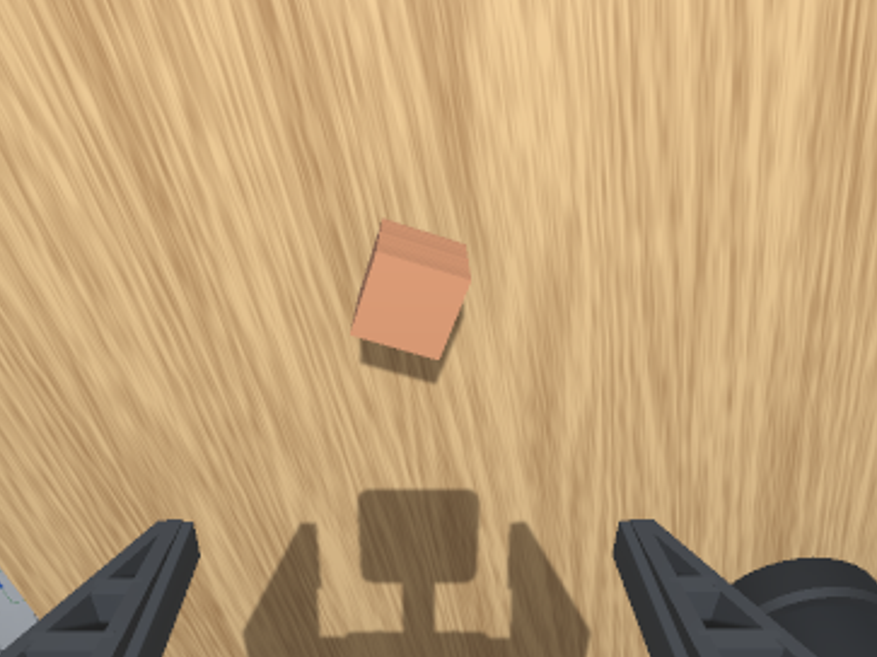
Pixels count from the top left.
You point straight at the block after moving two millimetres right and eleven millimetres up.
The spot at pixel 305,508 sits one hundred eighty-five millimetres from the gripper's fingertips.
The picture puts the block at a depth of two hundred two millimetres.
